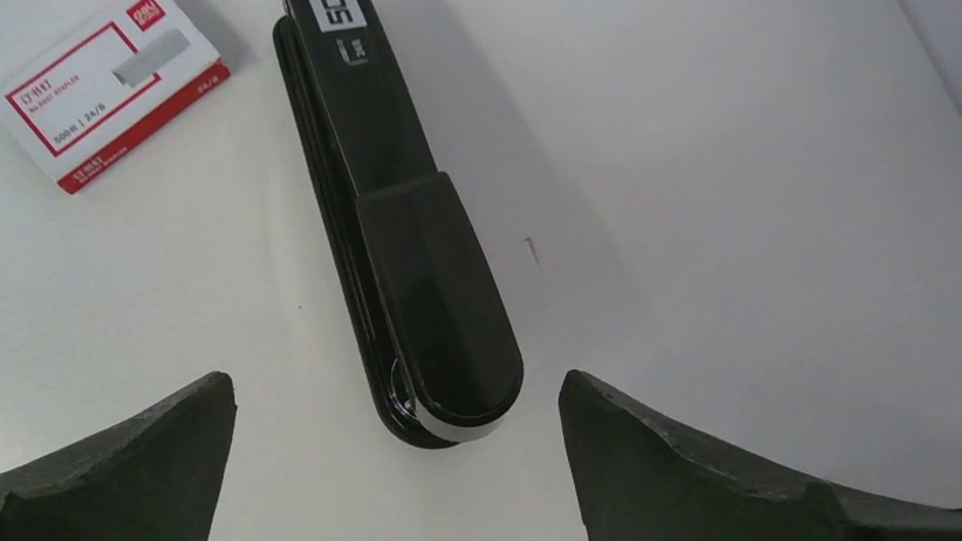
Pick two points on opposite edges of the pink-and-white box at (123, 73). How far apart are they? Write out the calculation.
True span ≈ 6.8 cm
Edges: (25, 148), (191, 23)
Span in the image = √((191 - 25)² + (148 - 23)²) = 208 px
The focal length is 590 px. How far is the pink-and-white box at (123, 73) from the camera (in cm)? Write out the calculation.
Distance = focal length · true span / span in the image = 590 · 6.8 / 208 = 19.3 cm
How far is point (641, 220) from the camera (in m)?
0.22
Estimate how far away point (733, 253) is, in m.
0.22
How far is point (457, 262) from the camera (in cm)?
14.9
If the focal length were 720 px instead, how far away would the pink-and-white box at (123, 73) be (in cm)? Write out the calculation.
Distance = focal length · true span / span in the image = 720 · 6.8 / 208 = 23.5 cm
